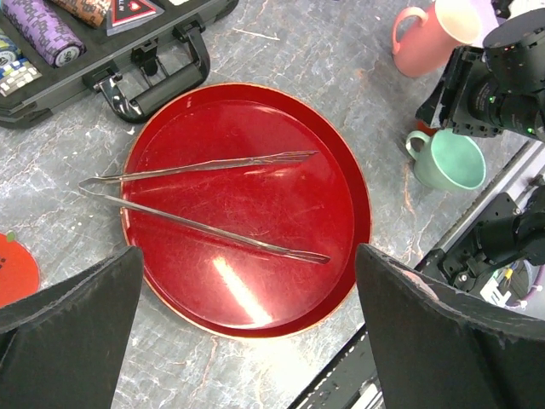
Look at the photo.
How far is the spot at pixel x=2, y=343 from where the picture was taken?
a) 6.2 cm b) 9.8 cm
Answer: a
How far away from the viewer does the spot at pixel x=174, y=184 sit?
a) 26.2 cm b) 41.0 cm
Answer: b
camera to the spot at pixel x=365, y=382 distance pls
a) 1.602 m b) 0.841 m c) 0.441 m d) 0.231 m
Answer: c
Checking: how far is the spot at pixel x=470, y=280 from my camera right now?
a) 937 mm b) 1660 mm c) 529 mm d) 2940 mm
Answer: c
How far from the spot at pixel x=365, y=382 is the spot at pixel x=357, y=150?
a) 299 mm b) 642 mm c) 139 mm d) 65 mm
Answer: a
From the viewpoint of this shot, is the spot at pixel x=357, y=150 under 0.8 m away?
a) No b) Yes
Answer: b
